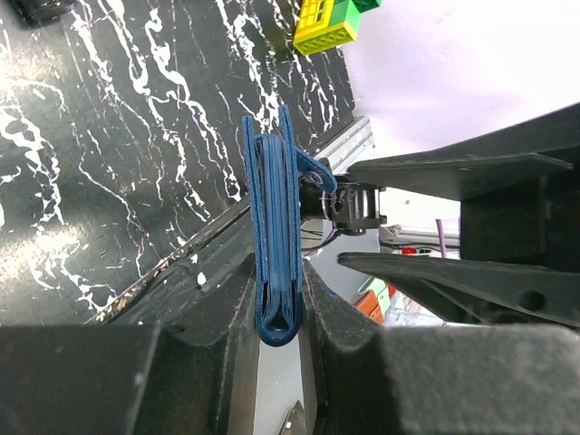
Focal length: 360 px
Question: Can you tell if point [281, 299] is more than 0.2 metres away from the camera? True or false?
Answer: false

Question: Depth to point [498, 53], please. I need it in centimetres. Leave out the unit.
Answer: 56.2

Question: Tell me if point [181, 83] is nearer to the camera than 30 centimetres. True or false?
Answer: false

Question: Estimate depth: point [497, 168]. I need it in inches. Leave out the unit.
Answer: 6.3

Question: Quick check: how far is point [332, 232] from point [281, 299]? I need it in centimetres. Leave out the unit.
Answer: 56.8

